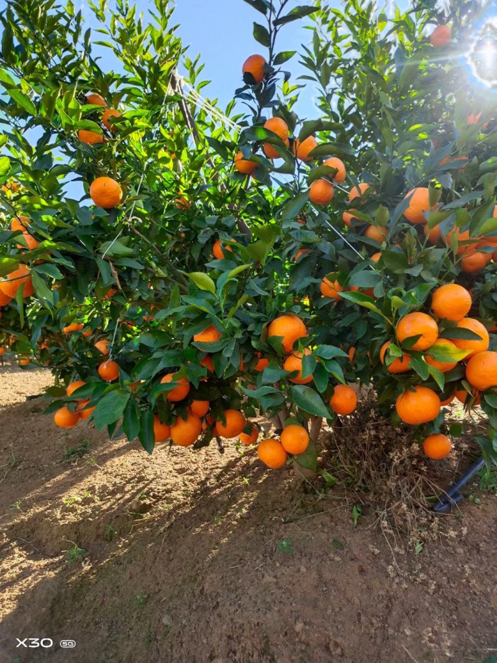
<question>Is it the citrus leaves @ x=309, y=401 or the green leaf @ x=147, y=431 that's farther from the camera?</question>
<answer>the green leaf</answer>
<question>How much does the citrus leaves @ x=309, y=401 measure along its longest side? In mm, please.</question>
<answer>about 83 mm</answer>
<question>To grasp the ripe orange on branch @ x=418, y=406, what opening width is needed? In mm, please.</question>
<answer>about 71 mm</answer>
